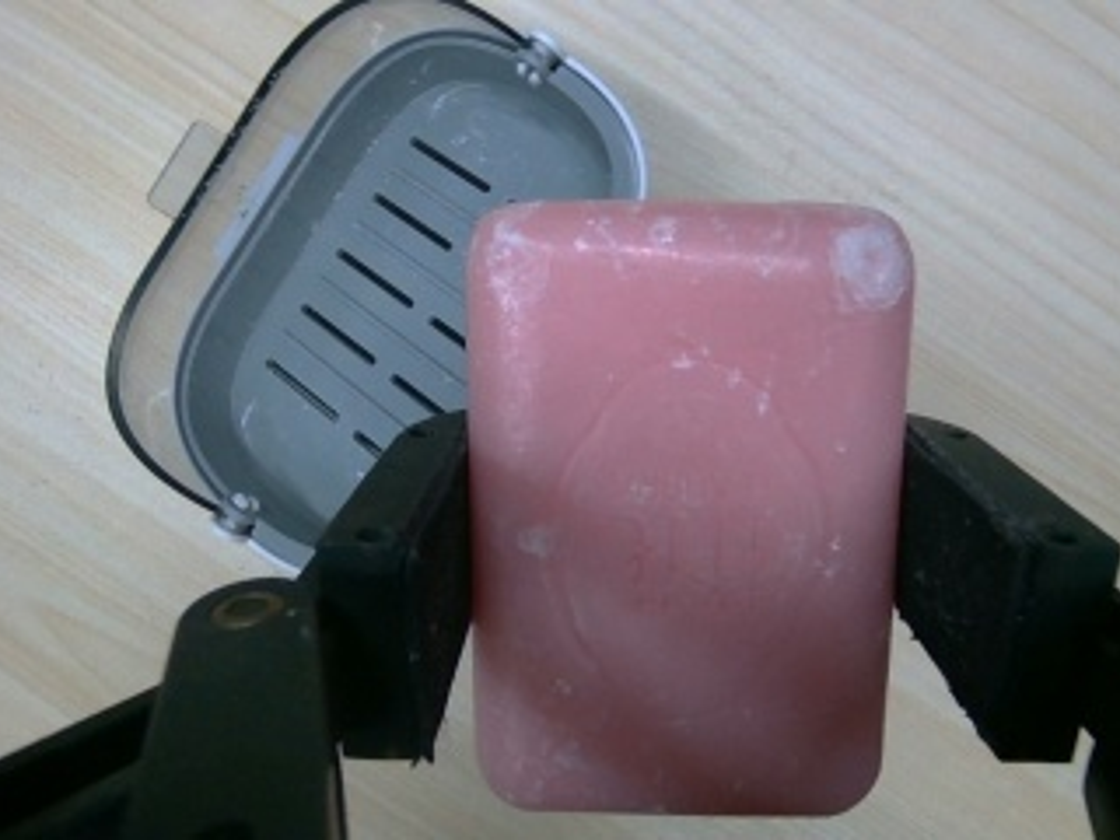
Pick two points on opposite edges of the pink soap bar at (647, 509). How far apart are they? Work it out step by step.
Physical size ≈ 4.7 cm
Edges: (474, 509), (894, 509)
Size in the image = 894 - 474 = 420 px
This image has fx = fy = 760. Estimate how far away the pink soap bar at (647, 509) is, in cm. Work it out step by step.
Distance = focal length * physical size / size in the image = 760 * 4.7 / 420 = 8.5 cm
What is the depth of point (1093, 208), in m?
0.209
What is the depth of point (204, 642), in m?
0.063
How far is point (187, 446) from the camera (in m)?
0.179
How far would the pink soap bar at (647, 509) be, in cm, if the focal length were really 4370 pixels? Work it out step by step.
Distance = focal length * physical size / size in the image = 4370 * 4.7 / 420 = 48.9 cm
